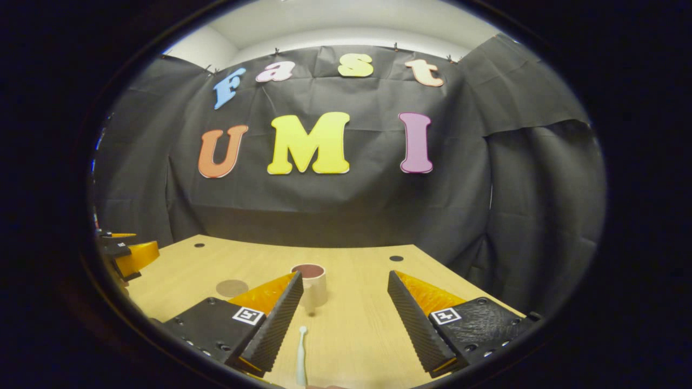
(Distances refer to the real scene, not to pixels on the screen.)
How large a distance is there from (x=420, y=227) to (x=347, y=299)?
516 mm

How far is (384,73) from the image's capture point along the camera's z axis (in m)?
0.697

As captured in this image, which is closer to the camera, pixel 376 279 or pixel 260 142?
pixel 376 279

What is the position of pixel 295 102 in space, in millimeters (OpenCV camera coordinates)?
(-247, -522, 681)

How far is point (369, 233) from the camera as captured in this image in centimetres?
73.1

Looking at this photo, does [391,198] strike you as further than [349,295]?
Yes

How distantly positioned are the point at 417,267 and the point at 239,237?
0.772m

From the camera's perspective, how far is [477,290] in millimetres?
315

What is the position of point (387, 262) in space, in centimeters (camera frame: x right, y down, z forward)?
(14.7, 26.0, 57.8)

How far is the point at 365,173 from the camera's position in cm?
69.7

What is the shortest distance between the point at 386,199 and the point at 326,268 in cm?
39.4

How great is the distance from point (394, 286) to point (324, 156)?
0.655m

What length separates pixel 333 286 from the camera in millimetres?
417

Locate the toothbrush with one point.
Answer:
(300,354)

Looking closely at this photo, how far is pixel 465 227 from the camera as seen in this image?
703 mm

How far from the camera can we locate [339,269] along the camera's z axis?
52.0 cm

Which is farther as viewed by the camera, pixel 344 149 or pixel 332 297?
pixel 344 149

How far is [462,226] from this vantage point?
705mm
